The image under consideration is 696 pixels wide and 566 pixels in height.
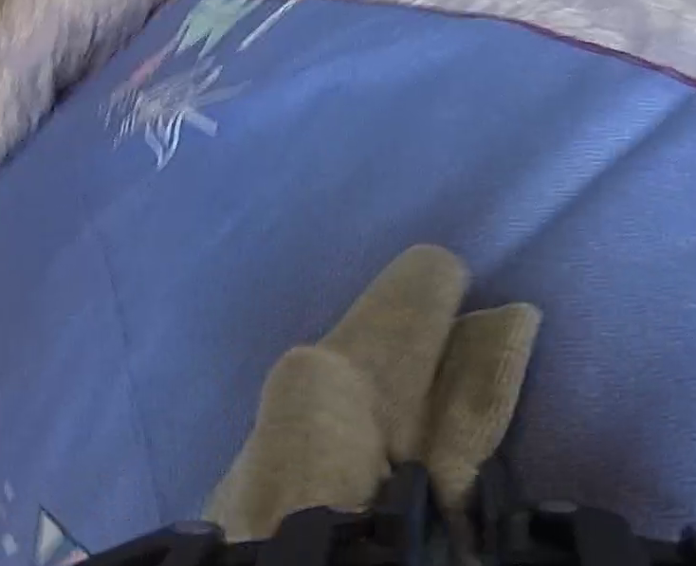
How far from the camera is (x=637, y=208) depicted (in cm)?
19.3

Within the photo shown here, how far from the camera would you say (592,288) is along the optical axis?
186 millimetres

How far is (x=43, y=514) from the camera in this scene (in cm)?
29.4

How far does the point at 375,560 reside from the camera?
0.285 ft

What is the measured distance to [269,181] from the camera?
356mm

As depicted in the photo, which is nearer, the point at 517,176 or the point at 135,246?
the point at 517,176

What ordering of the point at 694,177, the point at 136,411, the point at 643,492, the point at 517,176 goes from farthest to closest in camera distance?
the point at 136,411, the point at 517,176, the point at 694,177, the point at 643,492

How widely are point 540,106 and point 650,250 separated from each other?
0.093 m

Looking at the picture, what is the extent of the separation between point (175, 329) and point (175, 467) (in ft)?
0.261

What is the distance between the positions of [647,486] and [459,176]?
0.488ft

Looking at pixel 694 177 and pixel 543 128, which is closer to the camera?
pixel 694 177

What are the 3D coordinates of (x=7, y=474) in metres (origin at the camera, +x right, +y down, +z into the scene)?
(-0.187, 0.099, 0.339)

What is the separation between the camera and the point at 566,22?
28.4 cm

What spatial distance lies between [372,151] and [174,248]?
0.422ft

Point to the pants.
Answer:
[398, 356]

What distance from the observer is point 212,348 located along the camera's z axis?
0.965 feet

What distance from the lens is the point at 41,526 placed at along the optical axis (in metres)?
0.290

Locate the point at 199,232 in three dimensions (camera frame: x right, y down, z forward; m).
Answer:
(-0.079, -0.027, 0.367)
